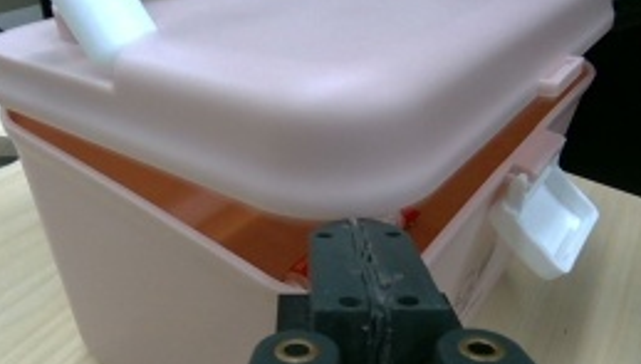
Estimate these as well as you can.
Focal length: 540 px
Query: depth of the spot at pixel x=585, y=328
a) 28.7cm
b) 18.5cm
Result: a
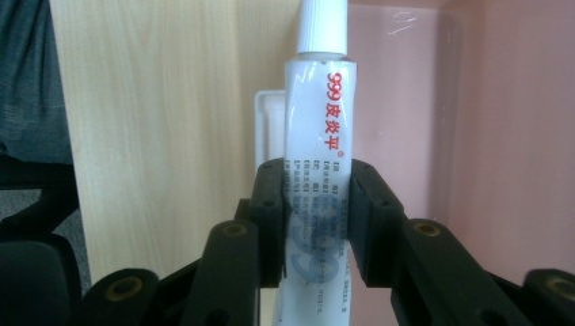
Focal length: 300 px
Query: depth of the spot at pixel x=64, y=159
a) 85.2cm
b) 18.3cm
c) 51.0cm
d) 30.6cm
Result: d
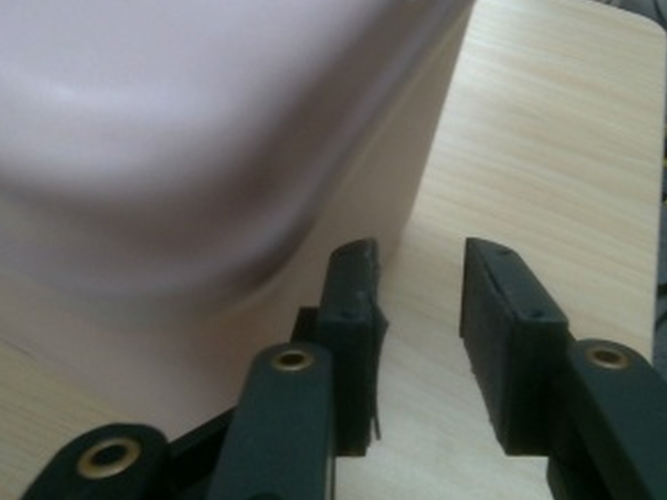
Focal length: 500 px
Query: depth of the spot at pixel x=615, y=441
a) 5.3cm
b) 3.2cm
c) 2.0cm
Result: a
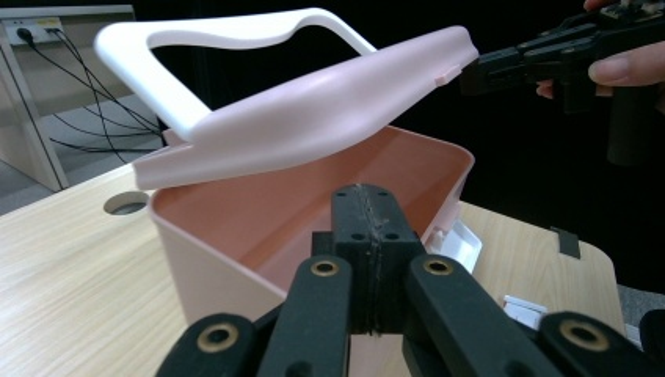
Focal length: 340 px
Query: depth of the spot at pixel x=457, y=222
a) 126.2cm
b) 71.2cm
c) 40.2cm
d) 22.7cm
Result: d
